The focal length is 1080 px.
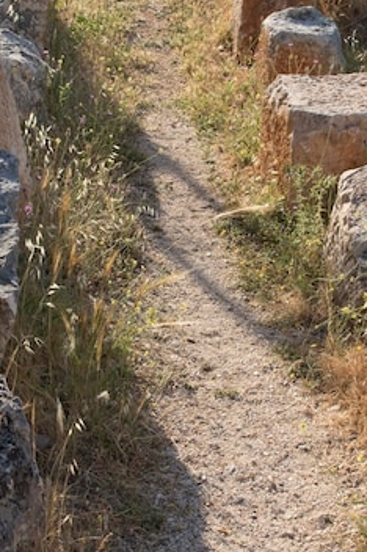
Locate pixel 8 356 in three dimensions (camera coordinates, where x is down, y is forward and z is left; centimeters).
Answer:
(29, 390, 63)

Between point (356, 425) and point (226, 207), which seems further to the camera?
point (226, 207)

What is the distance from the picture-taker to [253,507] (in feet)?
12.4

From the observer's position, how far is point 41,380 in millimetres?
3977

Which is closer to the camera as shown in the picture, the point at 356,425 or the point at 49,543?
the point at 49,543

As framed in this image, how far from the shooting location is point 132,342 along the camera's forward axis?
14.3ft

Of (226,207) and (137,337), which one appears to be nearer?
(137,337)

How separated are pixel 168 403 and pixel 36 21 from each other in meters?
3.67

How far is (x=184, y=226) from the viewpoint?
18.9ft

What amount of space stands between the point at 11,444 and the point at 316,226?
8.73ft

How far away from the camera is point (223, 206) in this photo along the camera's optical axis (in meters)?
5.97

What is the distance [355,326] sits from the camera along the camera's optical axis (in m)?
4.62

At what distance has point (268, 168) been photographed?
597cm

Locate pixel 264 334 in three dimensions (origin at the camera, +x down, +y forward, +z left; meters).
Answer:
(0.26, 4.85, -0.36)

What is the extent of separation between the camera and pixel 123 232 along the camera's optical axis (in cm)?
533

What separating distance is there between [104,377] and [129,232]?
1538 millimetres

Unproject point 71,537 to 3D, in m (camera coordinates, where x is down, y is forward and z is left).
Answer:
(0.81, 3.38, 0.35)

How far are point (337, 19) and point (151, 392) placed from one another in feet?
17.0

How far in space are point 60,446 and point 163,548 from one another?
508 mm

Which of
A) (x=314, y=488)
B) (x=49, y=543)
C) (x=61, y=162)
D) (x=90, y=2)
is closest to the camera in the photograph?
(x=49, y=543)

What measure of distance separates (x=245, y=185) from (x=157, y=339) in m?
1.65

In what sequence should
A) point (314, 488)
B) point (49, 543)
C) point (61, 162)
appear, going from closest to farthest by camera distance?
point (49, 543), point (314, 488), point (61, 162)

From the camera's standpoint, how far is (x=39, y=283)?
14.5ft
